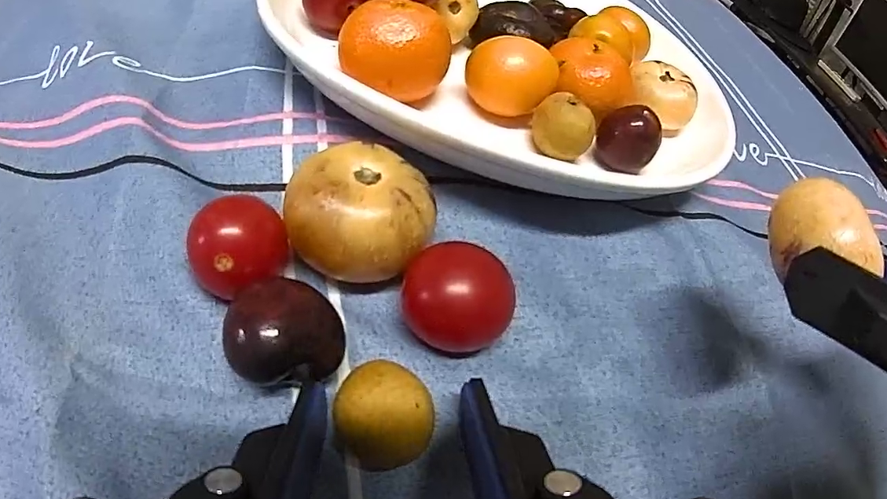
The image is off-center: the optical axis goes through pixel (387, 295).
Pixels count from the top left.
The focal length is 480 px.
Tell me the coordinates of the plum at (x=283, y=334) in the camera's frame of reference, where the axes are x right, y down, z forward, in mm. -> [-26, 16, 113]
